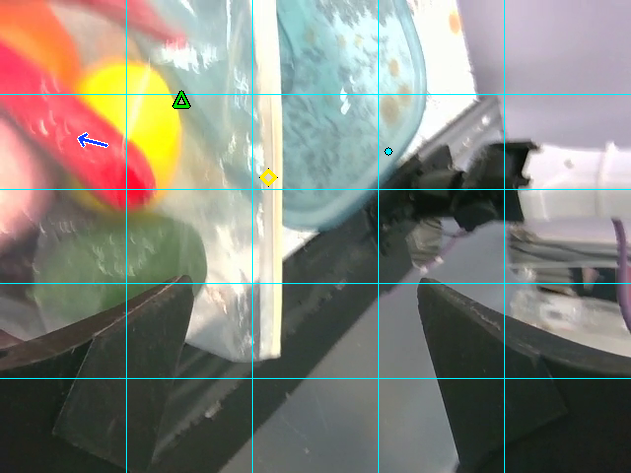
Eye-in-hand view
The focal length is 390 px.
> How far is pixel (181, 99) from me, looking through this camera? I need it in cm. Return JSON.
{"estimate_cm": 21.2}
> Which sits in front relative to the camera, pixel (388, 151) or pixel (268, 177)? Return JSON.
{"estimate": "pixel (268, 177)"}
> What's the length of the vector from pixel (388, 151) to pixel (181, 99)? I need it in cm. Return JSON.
{"estimate_cm": 31.6}
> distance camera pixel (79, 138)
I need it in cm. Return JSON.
{"estimate_cm": 15.9}
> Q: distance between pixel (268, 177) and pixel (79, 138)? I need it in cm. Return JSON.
{"estimate_cm": 9.4}
